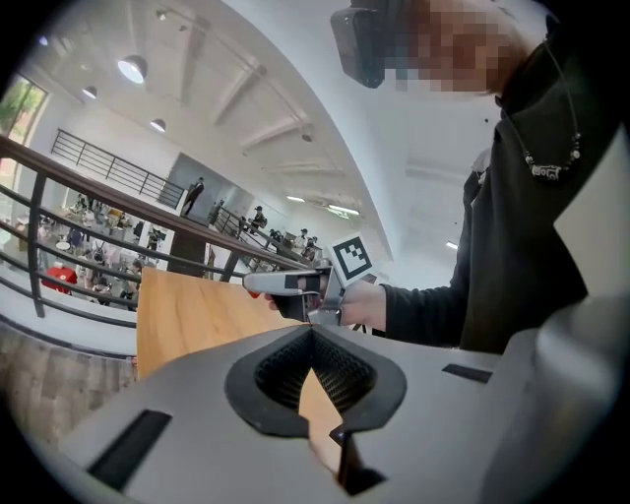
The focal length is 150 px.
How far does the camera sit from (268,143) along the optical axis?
3.581m

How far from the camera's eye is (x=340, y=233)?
516.5cm

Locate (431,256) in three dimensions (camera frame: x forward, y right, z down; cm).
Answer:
(364.4, 332.9, -0.2)

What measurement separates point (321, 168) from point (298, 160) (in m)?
0.821

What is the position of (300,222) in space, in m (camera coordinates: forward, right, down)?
(5.987, -0.588, -1.371)

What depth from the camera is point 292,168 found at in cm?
413.0

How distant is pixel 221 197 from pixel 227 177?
2.611 ft

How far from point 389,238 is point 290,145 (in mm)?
3294

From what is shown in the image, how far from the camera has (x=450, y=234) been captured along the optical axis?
9.837 feet

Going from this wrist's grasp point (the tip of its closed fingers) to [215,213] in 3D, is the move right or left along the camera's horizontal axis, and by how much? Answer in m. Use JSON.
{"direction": "left", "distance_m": 3.687}

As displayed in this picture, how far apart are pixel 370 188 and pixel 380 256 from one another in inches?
130.12

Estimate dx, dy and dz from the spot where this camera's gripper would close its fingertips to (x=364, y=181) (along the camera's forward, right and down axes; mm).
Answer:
(1249, 486, -802)

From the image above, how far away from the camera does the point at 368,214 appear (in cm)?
201.0

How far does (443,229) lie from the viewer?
3038 millimetres

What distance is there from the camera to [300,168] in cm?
391.7

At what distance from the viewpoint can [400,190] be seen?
2278 mm

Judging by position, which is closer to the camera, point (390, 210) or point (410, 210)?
point (390, 210)

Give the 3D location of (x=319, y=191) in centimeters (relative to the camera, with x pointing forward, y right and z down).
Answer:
(493.2, 14.9, -226.1)

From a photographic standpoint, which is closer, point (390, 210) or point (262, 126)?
point (390, 210)

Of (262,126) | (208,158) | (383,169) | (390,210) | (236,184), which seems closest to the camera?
(383,169)

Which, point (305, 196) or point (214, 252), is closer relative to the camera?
point (214, 252)

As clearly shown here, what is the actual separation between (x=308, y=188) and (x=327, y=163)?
1.792m

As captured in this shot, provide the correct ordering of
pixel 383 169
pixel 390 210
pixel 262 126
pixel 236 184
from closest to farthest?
1. pixel 383 169
2. pixel 390 210
3. pixel 262 126
4. pixel 236 184

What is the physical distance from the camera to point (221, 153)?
3980mm

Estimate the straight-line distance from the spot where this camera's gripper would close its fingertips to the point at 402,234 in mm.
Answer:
4078

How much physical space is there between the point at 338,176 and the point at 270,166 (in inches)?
111.90
